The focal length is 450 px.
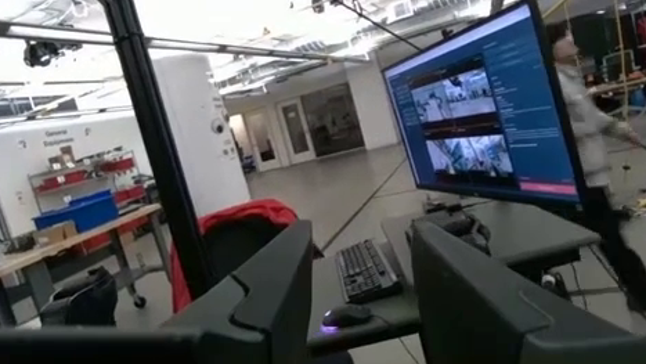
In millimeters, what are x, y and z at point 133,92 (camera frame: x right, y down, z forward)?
(-272, -129, 636)

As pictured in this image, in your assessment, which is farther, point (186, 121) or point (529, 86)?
point (186, 121)

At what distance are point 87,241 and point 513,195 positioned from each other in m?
3.571

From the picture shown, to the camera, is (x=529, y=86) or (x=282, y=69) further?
(x=282, y=69)

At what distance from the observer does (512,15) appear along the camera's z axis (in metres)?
0.869

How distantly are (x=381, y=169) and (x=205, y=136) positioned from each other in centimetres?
256.2

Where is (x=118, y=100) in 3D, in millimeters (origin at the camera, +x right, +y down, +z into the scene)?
(-2661, -1062, 5756)

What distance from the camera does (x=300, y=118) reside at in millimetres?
5898

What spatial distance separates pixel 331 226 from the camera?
495.7 centimetres

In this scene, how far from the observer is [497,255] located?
3.627ft

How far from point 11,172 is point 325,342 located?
17.565 ft

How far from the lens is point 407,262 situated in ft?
4.029

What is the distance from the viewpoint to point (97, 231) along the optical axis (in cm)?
341.3

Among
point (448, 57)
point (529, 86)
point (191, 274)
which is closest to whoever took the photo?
point (191, 274)

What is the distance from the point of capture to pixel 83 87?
5.426 metres

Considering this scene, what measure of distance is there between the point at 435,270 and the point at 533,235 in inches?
47.11

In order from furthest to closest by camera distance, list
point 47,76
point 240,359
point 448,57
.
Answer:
point 47,76, point 448,57, point 240,359

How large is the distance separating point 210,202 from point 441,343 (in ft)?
15.302

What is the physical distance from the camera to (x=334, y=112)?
19.443 ft

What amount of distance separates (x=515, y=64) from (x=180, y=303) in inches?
57.38

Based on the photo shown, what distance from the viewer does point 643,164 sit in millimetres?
4679

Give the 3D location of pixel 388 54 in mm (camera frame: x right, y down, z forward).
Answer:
(854, -1675, 5838)

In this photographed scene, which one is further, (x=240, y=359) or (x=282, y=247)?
(x=282, y=247)
